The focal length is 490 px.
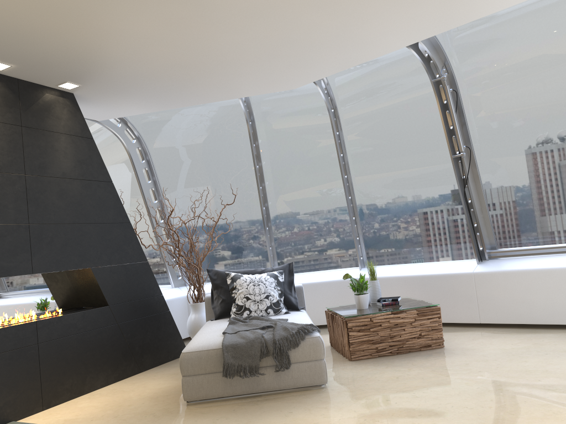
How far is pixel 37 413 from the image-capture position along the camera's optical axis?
4.09m

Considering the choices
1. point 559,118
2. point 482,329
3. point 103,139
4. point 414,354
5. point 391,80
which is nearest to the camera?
point 414,354

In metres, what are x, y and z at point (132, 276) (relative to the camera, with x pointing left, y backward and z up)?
(1.61, -5.25, -0.69)

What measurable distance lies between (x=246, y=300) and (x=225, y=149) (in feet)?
8.40

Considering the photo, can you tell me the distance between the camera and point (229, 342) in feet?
12.7

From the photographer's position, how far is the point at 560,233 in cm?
537

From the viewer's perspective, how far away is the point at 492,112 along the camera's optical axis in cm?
540

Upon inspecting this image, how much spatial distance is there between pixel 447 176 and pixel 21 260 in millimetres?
4641

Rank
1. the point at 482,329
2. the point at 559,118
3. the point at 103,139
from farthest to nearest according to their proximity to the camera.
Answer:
the point at 103,139 > the point at 482,329 > the point at 559,118

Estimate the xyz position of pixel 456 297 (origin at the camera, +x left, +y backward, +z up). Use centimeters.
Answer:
(-200, -566, -99)

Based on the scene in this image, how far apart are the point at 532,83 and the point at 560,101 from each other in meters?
0.33

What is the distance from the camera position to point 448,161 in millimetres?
5864

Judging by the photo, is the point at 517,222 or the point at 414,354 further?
the point at 517,222

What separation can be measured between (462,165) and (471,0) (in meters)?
2.26

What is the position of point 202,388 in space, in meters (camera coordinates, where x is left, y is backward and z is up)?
(0.63, -3.83, -1.39)

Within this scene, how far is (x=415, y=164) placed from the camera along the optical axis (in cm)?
612

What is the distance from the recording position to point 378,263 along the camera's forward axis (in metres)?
6.89

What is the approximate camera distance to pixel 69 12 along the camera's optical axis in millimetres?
3341

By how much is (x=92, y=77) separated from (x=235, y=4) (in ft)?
5.83

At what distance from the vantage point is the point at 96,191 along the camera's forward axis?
4.96m

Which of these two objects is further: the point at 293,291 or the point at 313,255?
the point at 313,255

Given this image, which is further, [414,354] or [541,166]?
[541,166]

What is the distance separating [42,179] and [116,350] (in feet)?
5.99
